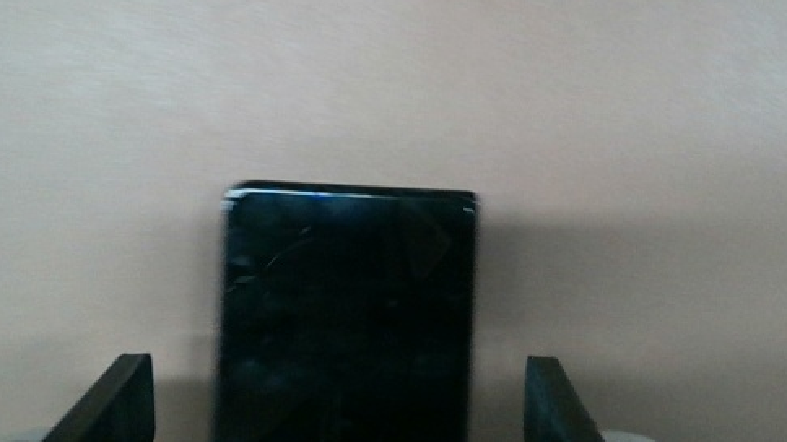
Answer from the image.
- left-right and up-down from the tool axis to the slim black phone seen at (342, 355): 0.0 cm right and 0.5 cm up
